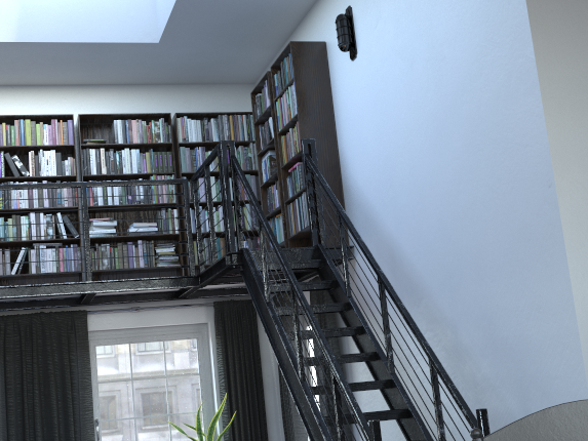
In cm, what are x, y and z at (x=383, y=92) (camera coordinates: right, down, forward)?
(59, -85, 613)

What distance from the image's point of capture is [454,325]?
533cm

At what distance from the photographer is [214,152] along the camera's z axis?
6.79 m

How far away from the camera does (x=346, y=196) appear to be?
22.4 ft

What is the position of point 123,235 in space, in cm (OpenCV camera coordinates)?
(-158, 14, 832)

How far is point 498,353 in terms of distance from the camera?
4.89m

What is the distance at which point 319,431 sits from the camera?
5.06 meters

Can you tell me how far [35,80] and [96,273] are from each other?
6.18 ft

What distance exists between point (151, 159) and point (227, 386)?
2181 millimetres

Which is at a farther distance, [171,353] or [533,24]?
[171,353]

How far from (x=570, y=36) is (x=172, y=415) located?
521 centimetres

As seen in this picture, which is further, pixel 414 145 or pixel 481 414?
pixel 414 145

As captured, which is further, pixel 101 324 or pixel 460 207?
pixel 101 324

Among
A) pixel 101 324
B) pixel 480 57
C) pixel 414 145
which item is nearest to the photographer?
pixel 480 57

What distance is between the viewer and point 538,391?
4.55 meters

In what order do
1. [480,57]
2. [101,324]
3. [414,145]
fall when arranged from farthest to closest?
[101,324]
[414,145]
[480,57]

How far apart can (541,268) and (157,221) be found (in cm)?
448

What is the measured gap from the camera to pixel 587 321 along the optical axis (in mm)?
4251

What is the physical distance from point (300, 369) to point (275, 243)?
834 millimetres

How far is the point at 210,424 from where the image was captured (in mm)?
7994

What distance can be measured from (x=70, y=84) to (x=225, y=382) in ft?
10.3

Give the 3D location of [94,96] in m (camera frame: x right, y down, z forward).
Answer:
(-1.89, -1.17, 8.52)

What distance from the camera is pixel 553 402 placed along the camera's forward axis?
4.43 metres
